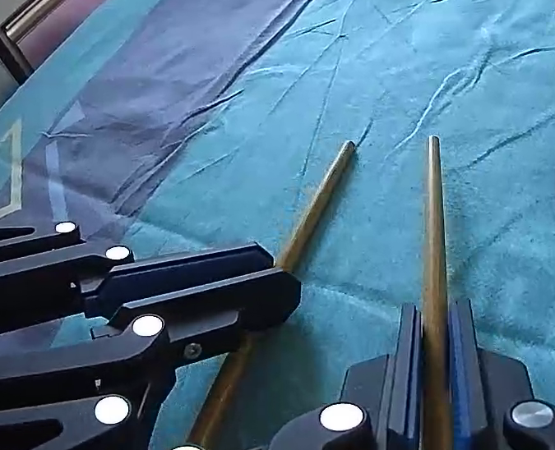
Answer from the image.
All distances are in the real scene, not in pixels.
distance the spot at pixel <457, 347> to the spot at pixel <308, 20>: 0.213 meters
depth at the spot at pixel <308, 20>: 0.258 meters
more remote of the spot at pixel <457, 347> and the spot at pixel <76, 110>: the spot at pixel <76, 110>
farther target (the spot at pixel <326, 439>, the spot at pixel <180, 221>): the spot at pixel <180, 221>
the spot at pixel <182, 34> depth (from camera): 0.319 meters
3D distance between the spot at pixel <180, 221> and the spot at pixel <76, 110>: 0.176 meters
